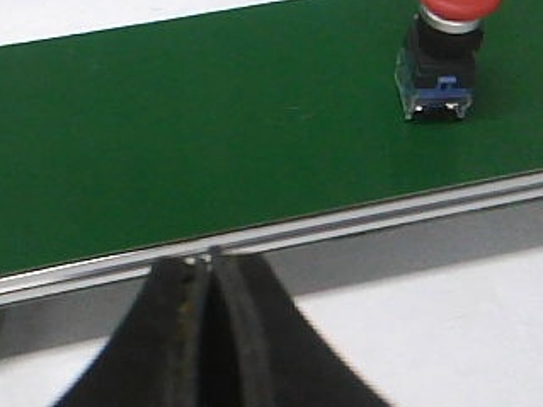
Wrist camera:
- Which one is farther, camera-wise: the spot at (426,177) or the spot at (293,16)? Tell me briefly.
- Looks like the spot at (293,16).
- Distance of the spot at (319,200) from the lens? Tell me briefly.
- Roughly 39.3 centimeters from the viewpoint.
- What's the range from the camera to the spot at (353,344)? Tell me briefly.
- Somewhere near 43.0 centimeters.
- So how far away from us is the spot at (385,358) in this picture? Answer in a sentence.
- The spot at (385,358) sits about 42.6 centimeters away.
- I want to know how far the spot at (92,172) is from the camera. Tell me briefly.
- 39.8 centimeters.
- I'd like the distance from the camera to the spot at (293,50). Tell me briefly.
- 45.2 centimeters or so.
